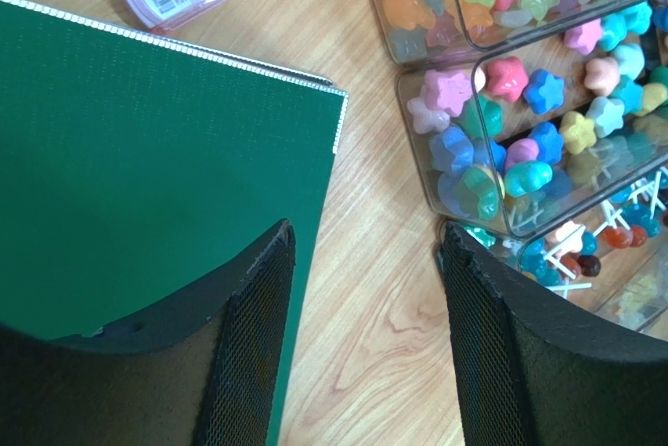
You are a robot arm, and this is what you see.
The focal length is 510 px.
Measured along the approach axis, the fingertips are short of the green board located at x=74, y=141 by 3.3 centimetres.
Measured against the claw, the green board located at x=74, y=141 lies left.
